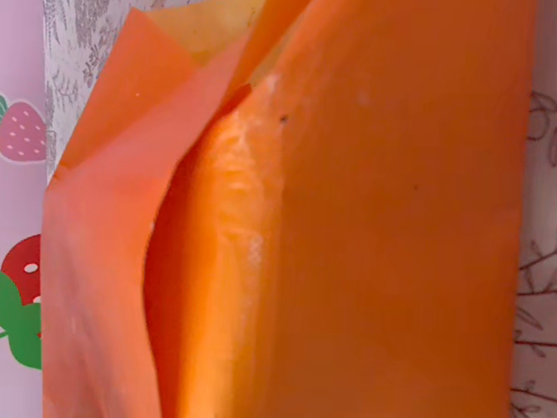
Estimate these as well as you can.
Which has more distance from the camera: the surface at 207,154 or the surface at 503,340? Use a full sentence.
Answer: Of the surface at 503,340 and the surface at 207,154, the one farther from the camera is the surface at 503,340.
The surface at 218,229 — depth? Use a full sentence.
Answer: The depth at the surface at 218,229 is 8.6 cm.
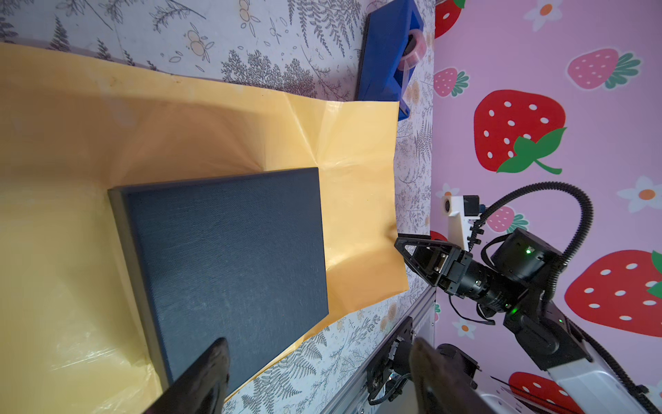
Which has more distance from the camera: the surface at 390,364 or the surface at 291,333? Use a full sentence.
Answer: Of the surface at 291,333 and the surface at 390,364, the one farther from the camera is the surface at 390,364.
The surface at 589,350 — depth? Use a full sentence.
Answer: The depth at the surface at 589,350 is 30.3 cm.
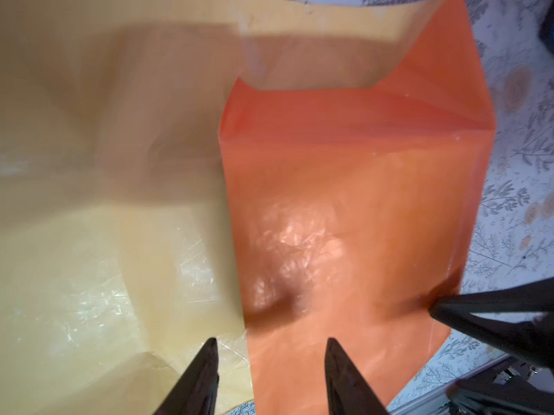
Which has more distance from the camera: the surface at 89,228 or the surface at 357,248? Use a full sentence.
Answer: Of the surface at 357,248 and the surface at 89,228, the one farther from the camera is the surface at 89,228.
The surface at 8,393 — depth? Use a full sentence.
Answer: The depth at the surface at 8,393 is 13.8 cm.
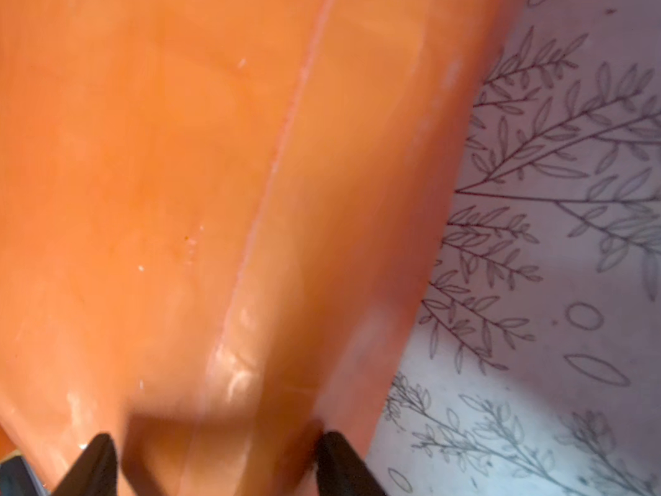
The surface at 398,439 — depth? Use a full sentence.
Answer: The depth at the surface at 398,439 is 14.4 cm.
